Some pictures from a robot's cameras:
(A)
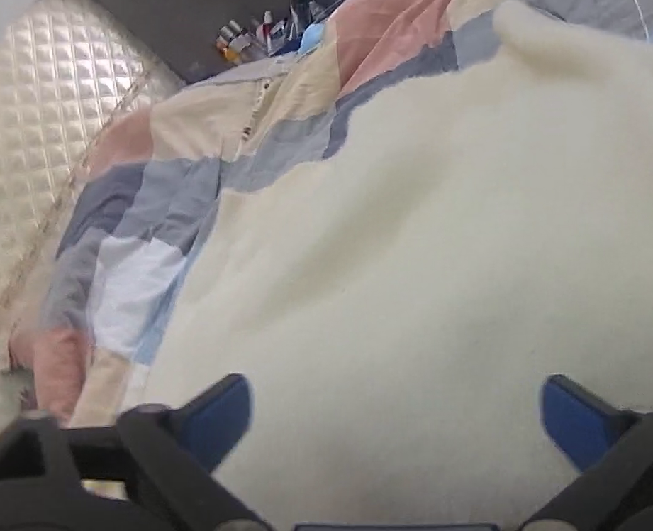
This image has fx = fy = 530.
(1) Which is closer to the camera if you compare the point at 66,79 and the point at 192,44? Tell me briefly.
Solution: Should be the point at 66,79.
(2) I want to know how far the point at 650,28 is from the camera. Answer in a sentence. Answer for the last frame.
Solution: The point at 650,28 sits about 0.288 meters away.
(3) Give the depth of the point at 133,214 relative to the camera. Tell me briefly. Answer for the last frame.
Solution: About 0.760 meters.
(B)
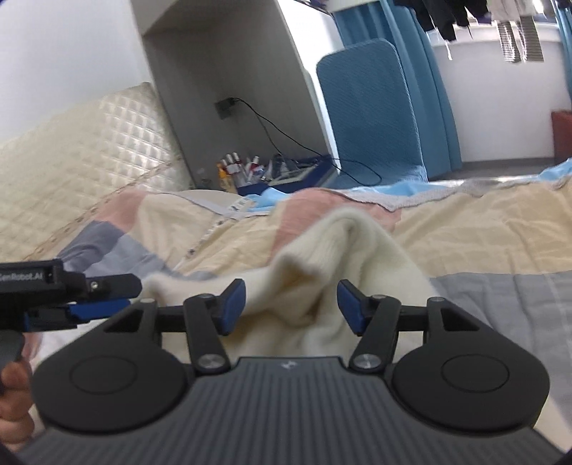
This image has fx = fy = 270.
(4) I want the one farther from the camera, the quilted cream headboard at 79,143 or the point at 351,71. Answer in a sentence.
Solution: The point at 351,71, it's more distant.
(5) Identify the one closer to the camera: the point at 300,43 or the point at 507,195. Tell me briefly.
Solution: The point at 507,195, it seems.
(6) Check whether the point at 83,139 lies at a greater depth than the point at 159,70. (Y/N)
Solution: N
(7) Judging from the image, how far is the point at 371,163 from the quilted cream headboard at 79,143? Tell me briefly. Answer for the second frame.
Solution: Roughly 1.143 meters in a straight line.
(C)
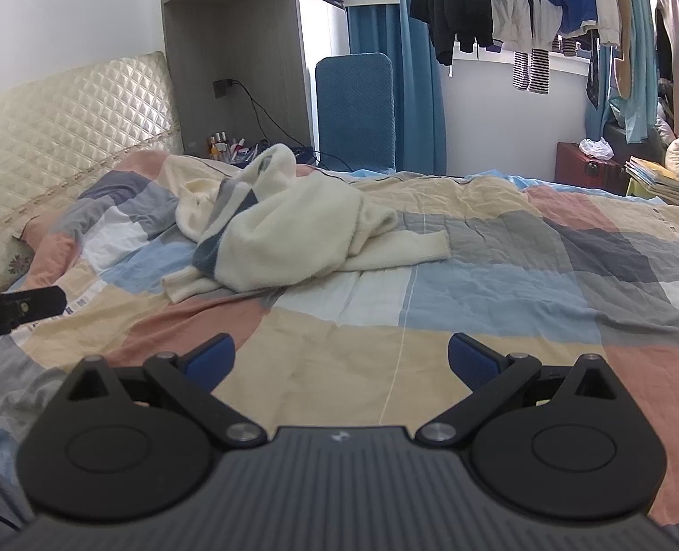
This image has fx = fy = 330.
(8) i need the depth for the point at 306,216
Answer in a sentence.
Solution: I'd say 0.490 meters.
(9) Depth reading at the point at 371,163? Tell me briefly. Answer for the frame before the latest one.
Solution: Somewhere near 1.089 meters.
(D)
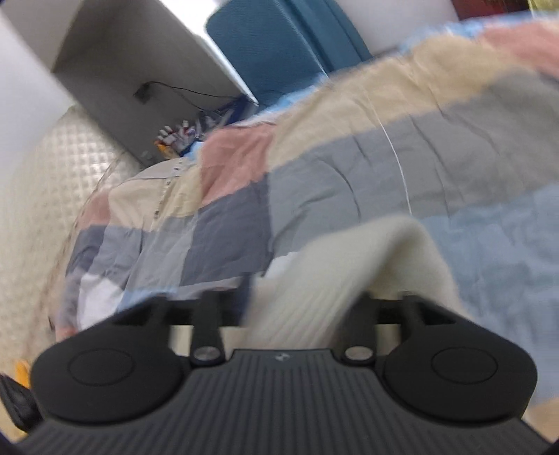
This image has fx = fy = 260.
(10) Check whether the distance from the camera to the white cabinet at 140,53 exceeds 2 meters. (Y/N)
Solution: N
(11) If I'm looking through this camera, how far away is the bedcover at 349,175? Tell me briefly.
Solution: Depth: 0.285 meters.
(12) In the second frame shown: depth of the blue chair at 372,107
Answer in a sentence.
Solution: It's about 0.979 meters away.
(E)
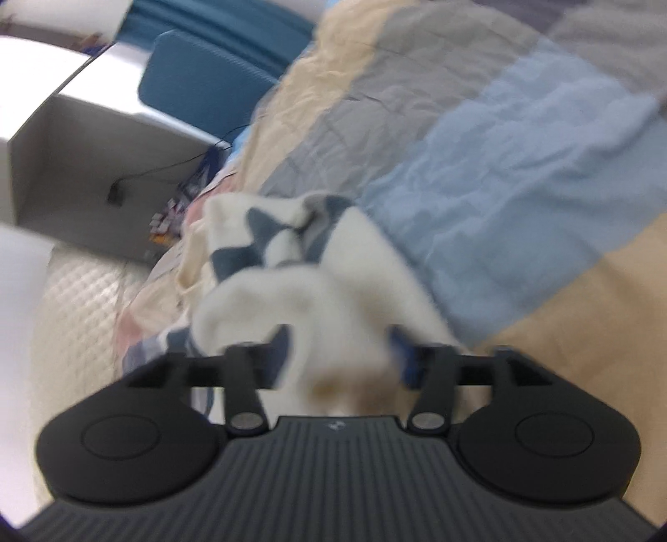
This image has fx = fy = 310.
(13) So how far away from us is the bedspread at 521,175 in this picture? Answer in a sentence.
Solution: It's about 0.159 meters away.
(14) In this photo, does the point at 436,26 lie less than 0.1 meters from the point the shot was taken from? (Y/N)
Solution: N
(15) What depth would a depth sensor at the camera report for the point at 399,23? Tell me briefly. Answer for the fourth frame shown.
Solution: Estimated at 1.407 meters.
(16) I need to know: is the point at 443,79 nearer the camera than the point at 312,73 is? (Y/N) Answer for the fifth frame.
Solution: Y
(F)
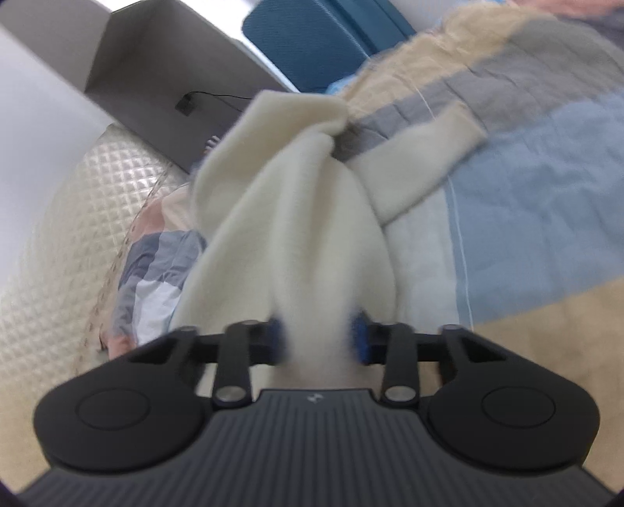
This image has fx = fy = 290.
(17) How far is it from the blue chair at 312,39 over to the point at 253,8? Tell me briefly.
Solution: approx 0.312 meters
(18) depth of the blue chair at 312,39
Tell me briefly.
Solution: Approximately 1.023 meters.
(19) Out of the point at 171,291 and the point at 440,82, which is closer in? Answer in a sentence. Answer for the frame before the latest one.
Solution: That would be the point at 440,82.
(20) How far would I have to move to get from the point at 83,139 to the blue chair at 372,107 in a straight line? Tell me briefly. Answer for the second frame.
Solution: Estimated: 1.096 meters.
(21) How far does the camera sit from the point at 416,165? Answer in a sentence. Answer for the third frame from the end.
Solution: It's 0.236 meters away.
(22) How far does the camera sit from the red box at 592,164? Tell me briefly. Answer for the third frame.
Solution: Roughly 1.386 meters from the viewpoint.
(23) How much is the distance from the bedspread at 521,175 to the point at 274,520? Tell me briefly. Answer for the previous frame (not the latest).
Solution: Best guess: 0.196 meters.
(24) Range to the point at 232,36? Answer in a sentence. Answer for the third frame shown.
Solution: It's about 1.271 meters away.
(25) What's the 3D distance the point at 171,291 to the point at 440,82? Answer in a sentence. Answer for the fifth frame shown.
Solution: It comes to 0.782 meters.
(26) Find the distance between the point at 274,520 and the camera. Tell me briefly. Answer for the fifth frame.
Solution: Roughly 0.033 meters from the viewpoint.
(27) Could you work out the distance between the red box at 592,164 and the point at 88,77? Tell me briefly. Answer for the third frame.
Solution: Roughly 2.374 meters.
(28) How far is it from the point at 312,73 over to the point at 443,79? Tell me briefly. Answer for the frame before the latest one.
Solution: Looks like 0.278 meters.
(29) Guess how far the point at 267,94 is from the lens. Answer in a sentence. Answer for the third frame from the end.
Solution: It's 1.178 meters away.
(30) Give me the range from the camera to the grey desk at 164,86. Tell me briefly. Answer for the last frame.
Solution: Estimated at 1.219 meters.
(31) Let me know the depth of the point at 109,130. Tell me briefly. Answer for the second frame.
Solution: Roughly 0.736 meters.
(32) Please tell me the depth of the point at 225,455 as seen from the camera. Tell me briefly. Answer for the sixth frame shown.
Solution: Roughly 0.038 meters.
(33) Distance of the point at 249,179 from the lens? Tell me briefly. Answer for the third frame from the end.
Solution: About 0.430 meters.
